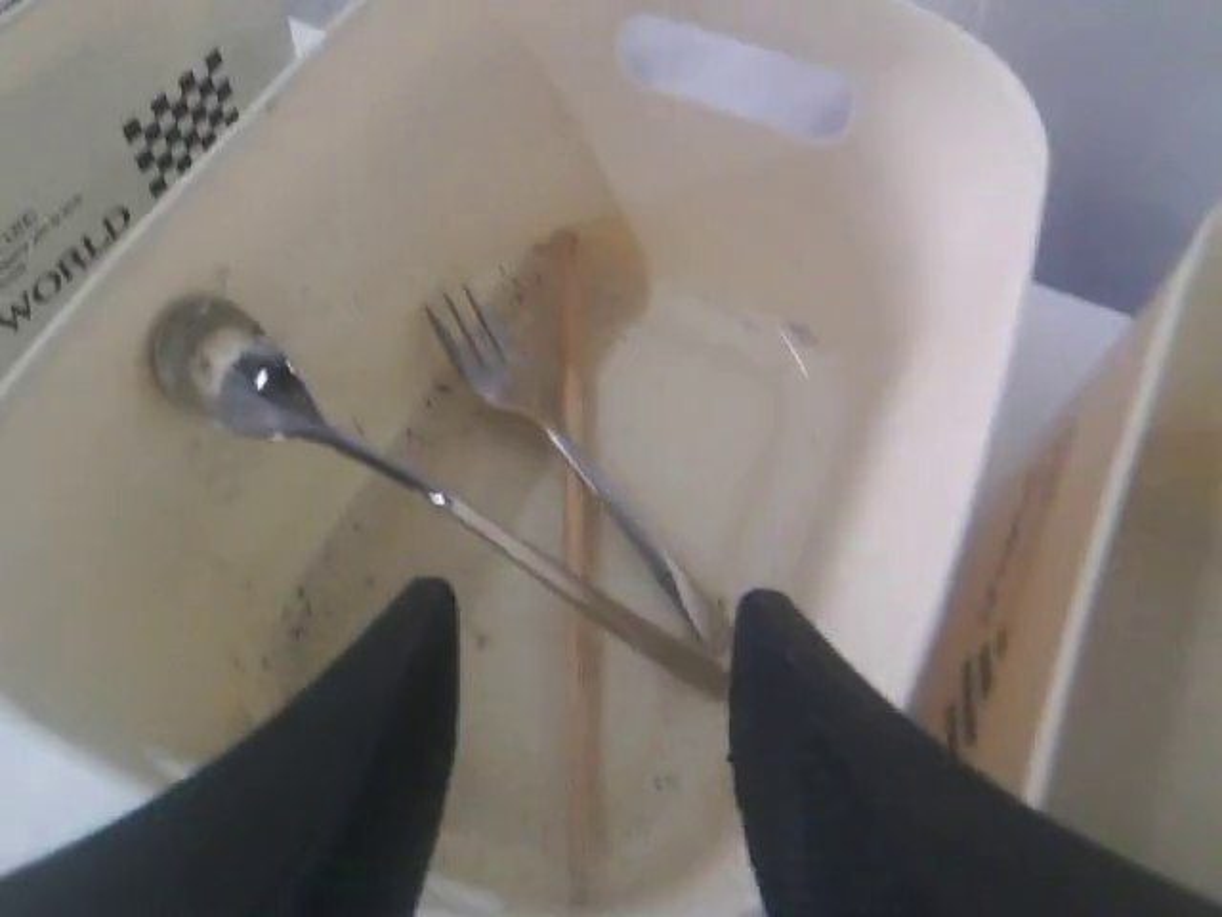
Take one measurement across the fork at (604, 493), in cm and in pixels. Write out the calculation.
Real size ≈ 15.8 cm
Endpoints: (449, 314), (724, 632)
Size in the image = √((724 - 449)² + (632 - 314)²) = 420 px
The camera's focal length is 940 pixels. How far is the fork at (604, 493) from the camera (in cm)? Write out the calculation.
Depth = focal length · real size / size in the image = 940 · 15.8 / 420 = 35.4 cm
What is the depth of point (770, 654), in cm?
9.9
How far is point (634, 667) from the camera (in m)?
0.317
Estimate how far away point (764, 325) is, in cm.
39.0
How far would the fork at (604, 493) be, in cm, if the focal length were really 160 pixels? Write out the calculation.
Depth = focal length · real size / size in the image = 160 · 15.8 / 420 = 6.0 cm
